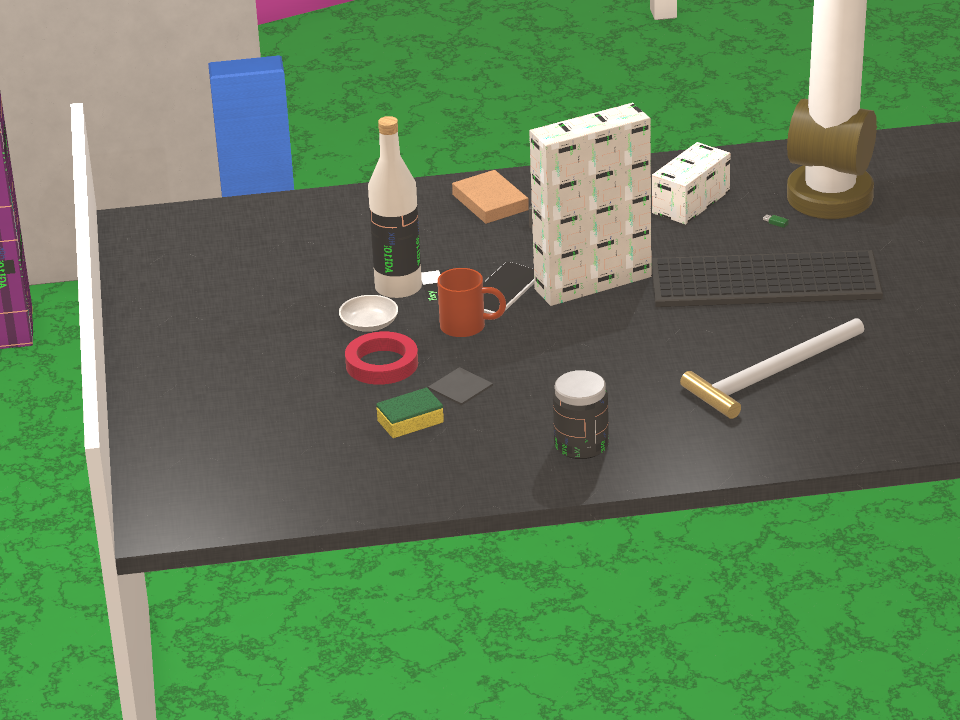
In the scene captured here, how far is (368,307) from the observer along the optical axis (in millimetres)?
4536

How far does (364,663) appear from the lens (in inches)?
203.44

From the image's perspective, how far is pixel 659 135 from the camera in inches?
265.85

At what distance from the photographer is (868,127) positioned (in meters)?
4.684

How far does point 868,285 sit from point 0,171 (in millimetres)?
2098

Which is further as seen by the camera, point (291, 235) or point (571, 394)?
point (291, 235)

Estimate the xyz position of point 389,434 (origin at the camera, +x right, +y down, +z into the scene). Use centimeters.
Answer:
(-13.5, 11.1, 425.1)

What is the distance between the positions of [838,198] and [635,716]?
0.996m

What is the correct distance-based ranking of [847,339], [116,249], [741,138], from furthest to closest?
1. [741,138]
2. [116,249]
3. [847,339]

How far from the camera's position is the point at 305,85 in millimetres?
7031

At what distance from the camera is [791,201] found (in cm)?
475.2

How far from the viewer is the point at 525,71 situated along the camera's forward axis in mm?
7048

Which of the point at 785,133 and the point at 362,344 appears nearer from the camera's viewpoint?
the point at 362,344

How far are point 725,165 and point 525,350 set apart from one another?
22.54 inches

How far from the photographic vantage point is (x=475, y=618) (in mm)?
5263

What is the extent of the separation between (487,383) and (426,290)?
0.964 feet

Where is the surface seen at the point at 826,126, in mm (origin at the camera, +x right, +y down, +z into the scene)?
(565, -381, 4662)

